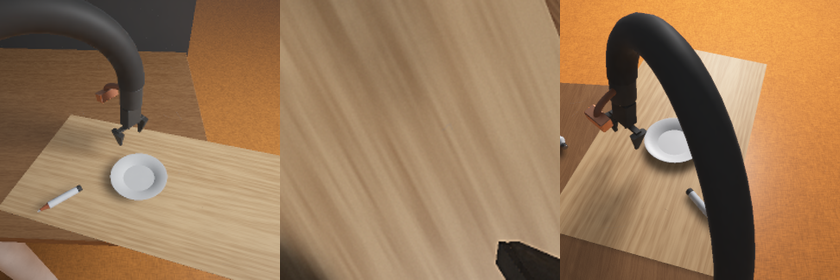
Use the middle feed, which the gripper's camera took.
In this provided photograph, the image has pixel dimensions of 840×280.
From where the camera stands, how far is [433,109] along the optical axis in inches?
5.86

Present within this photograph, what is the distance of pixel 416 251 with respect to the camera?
0.162 metres

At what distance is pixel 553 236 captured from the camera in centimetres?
17.2

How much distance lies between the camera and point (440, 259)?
165 millimetres

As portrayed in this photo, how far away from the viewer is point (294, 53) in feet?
0.437
